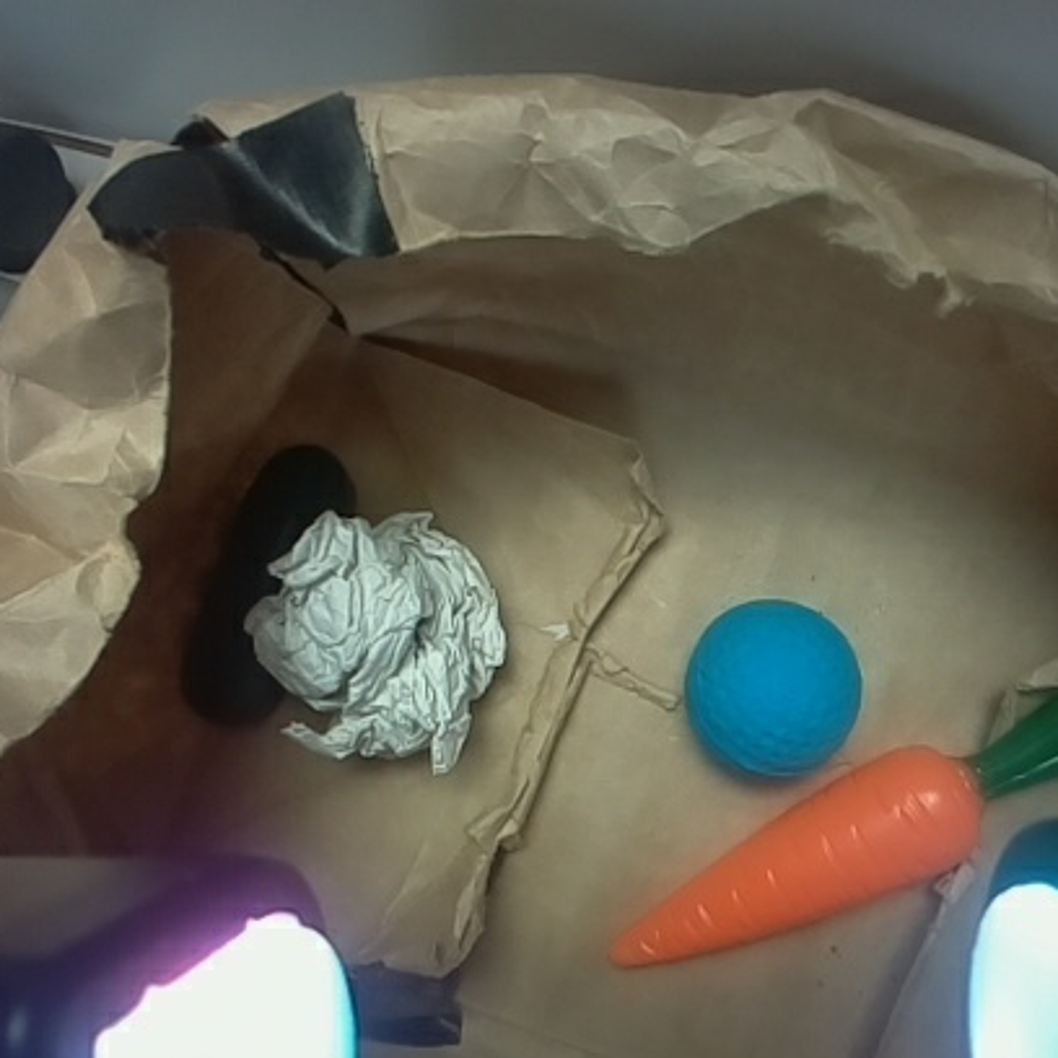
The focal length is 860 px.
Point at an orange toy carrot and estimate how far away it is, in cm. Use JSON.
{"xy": [815, 854], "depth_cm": 19.3}
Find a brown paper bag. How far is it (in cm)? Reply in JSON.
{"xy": [908, 258], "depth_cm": 12.9}
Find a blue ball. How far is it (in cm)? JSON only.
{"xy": [774, 688], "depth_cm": 18.3}
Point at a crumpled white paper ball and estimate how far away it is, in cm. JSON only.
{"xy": [377, 636], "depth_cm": 17.7}
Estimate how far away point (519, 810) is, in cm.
21.0
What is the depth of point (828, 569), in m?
0.216
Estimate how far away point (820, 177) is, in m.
0.121
